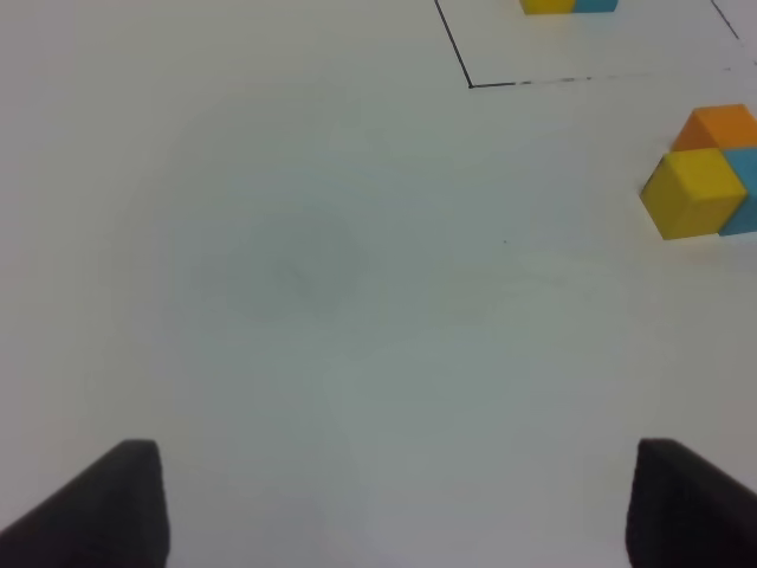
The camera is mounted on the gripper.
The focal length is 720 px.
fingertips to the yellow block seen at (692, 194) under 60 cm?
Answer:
Yes.
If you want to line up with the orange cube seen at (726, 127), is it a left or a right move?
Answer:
right
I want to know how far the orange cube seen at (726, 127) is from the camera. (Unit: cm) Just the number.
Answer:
45.5
